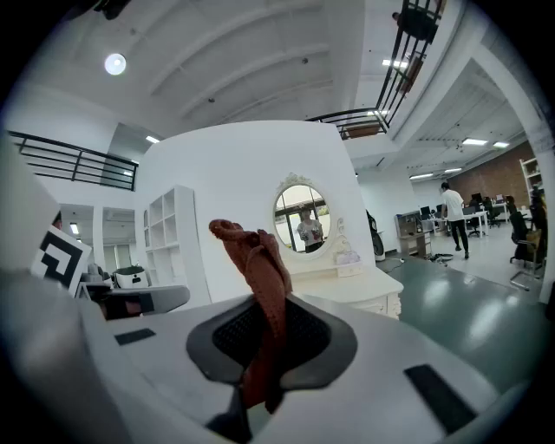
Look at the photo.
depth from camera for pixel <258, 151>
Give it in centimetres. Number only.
101.3
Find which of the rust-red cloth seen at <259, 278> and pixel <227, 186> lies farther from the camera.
pixel <227, 186>
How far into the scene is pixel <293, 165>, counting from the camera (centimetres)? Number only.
91.9
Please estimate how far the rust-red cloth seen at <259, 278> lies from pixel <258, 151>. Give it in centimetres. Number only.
114.0
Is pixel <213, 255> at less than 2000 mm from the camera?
Yes
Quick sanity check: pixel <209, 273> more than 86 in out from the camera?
No
